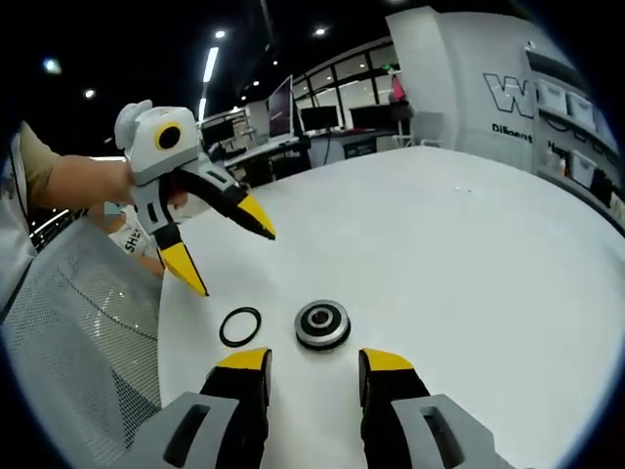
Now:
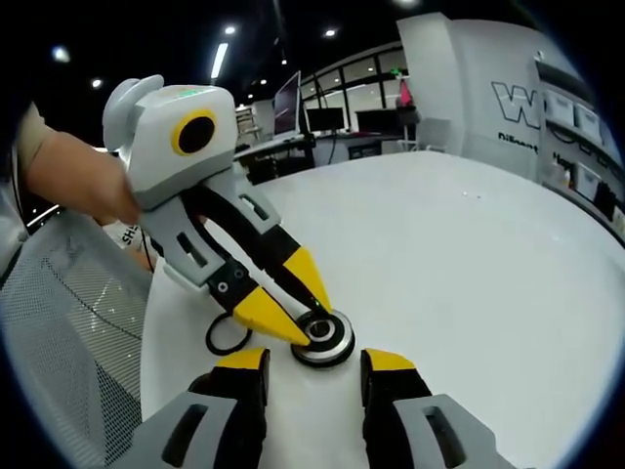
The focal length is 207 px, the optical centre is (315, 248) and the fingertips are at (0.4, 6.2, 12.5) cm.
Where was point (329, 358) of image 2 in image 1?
[329, 342]
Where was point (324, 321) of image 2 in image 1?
[324, 311]
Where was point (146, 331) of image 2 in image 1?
[161, 332]
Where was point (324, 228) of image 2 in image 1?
[320, 226]
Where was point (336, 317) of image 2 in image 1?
[334, 306]
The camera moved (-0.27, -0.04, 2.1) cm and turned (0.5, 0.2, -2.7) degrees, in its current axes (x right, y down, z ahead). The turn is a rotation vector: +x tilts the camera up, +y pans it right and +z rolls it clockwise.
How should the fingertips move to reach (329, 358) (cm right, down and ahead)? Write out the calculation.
Same point in image 1: (329, 342)
Lens distortion: too large to triangulate
Estimated depth: about 11.4 cm
Right of the camera: about 0.9 cm
Down from the camera: about 6.7 cm
From the fingertips = (right, down, depth) - fingertips = (0.9, 6.7, 11.4) - (0.4, 6.2, 12.5) = (0.5, 0.5, -1.1) cm
Would closing now pinch that exact spot? yes
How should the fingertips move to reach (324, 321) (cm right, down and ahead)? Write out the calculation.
Same point in image 1: (324, 311)
Lens distortion: small
With the camera's turn undone = (324, 311) rotated by (-0.5, -0.2, 2.7) degrees = (320, 313)
Parallax in y = 313 - 321 = -8 px, too small to triangulate
Estimated depth: about 13.2 cm
Right of the camera: about 0.6 cm
Down from the camera: about 4.9 cm
From the fingertips = (right, down, depth) - fingertips = (0.6, 4.9, 13.2) - (0.4, 6.2, 12.5) = (0.2, -1.3, 0.7) cm
Would closing now pinch that exact spot? maybe
